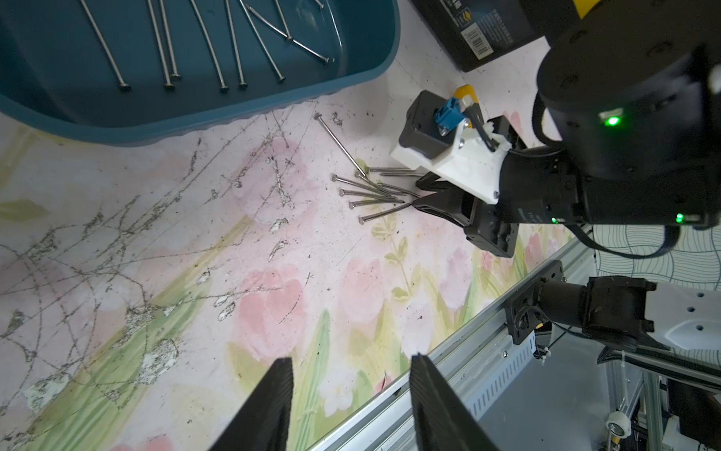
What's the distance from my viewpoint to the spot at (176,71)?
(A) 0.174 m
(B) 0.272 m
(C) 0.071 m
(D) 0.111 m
(A) 0.174 m

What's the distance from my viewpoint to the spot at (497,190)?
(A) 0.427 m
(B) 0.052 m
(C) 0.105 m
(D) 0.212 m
(D) 0.212 m

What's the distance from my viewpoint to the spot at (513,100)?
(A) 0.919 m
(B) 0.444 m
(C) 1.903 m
(B) 0.444 m

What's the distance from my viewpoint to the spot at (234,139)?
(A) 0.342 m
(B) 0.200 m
(B) 0.200 m

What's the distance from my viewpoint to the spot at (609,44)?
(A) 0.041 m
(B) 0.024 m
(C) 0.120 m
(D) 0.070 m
(C) 0.120 m

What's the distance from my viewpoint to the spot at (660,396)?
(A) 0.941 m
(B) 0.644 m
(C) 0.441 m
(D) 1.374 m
(A) 0.941 m

